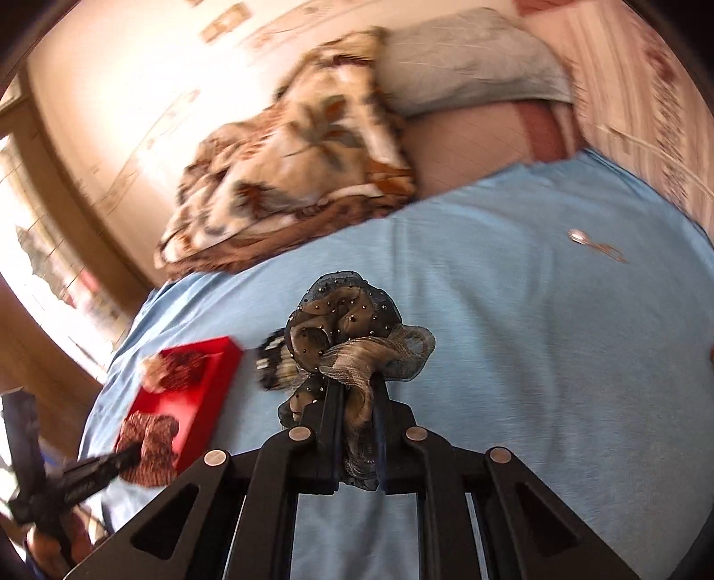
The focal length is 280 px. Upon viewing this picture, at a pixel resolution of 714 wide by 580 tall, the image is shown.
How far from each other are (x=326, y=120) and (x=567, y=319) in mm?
459

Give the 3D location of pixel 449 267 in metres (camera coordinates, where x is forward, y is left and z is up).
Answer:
(0.311, -0.116, 0.049)

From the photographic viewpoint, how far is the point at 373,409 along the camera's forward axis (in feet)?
0.29

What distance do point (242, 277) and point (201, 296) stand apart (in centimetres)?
14.5

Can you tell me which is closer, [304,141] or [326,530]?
[326,530]

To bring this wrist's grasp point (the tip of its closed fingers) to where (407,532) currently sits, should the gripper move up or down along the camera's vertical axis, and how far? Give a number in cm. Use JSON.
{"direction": "down", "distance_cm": 12.1}

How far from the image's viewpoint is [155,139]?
69.5cm

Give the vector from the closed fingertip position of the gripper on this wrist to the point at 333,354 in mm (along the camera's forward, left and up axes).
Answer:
(-22, 9, 18)

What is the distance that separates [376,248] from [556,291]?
266 millimetres

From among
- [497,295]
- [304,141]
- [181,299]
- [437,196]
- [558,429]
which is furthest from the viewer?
[181,299]

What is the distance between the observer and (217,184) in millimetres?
556

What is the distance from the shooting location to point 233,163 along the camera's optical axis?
0.53 metres

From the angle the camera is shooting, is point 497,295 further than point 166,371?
No

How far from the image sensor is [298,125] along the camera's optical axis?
400 millimetres

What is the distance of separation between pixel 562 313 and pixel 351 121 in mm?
425

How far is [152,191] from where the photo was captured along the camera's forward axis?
872 mm

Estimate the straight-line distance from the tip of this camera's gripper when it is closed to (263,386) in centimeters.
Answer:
21.2

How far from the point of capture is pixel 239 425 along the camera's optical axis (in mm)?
282

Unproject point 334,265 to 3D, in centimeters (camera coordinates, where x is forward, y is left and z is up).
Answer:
(43.0, 2.8, 6.7)

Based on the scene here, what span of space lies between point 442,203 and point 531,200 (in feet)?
0.51

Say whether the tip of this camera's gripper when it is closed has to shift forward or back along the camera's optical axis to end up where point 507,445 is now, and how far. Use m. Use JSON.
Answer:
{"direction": "forward", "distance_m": 0.026}

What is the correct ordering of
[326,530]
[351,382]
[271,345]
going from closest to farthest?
[351,382]
[326,530]
[271,345]

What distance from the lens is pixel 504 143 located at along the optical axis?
387mm

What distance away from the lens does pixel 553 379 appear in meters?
0.17

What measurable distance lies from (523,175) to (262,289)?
20.58 inches

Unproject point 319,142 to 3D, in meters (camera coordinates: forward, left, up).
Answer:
(0.414, 0.058, 0.289)

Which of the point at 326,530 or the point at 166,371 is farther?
the point at 166,371
